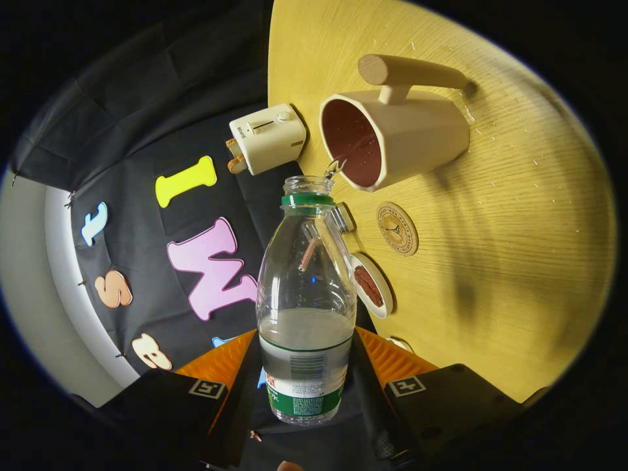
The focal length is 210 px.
From the look of it, the round wooden coaster at pixel (397, 227) is 33.8cm from the camera.
From where the picture was taken, the small white toaster at pixel (269, 139) is about 42.8cm away.
In camera coordinates, the spot at (149, 180) has a depth of 74.6cm.
The small white dish at pixel (372, 286) has a depth from the camera of 47.6cm.
The cream cup at pixel (401, 135) lies at roughly 11.1cm from the camera.
